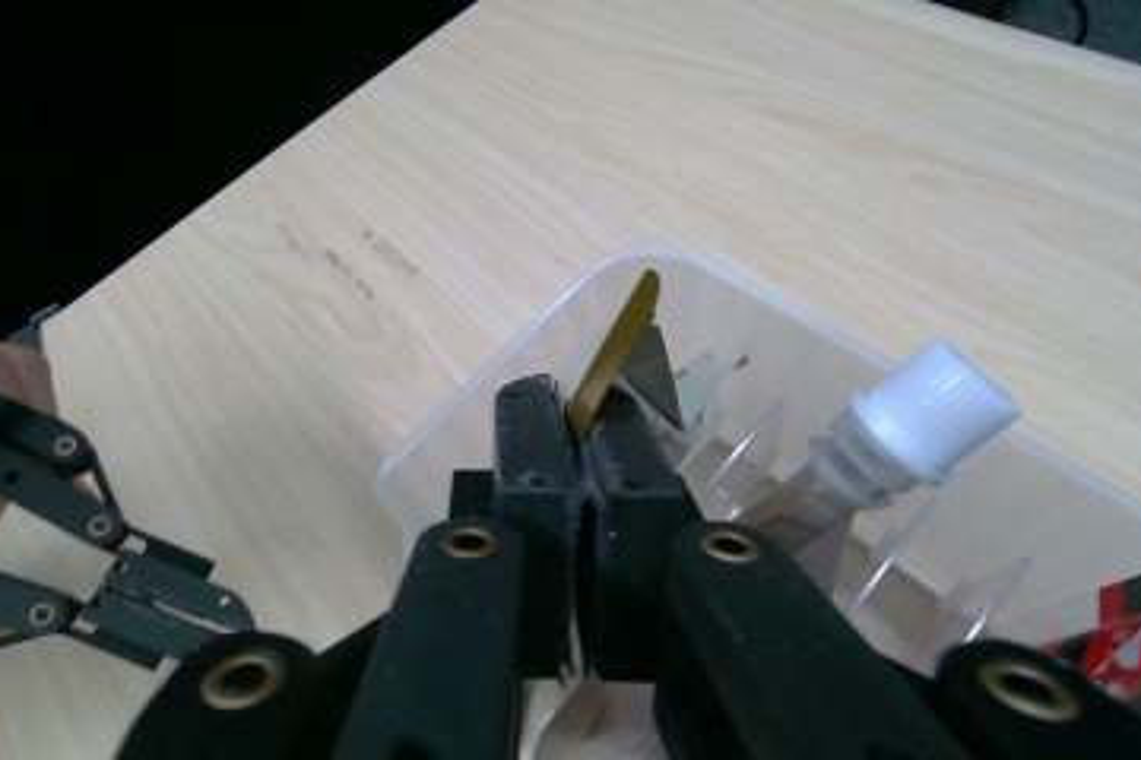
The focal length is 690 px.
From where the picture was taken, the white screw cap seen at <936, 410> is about 10.7 centimetres away.
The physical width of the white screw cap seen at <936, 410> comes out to 1.8 centimetres.
